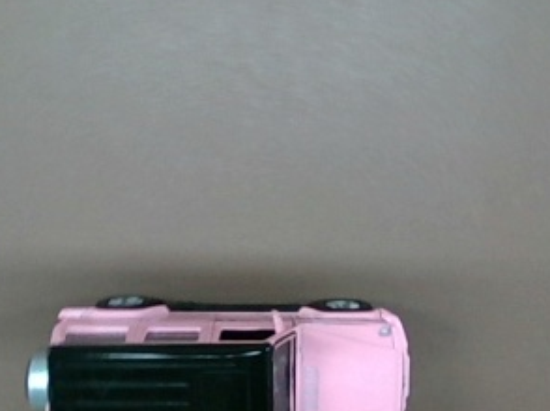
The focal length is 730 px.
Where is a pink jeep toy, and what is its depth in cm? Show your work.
Position in the image: (148, 385)
Edges: (27, 382), (406, 385)
Size in pixels = sqrt((406 - 27)**2 + (385 - 382)**2) = 379 px
True size ~ 12.6 cm
Distance from the camera = focal length * true size / size in pixels = 730 * 12.6 / 379 = 24.3 cm
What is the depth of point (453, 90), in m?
0.262
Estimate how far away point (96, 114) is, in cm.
25.7
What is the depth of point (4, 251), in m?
0.262
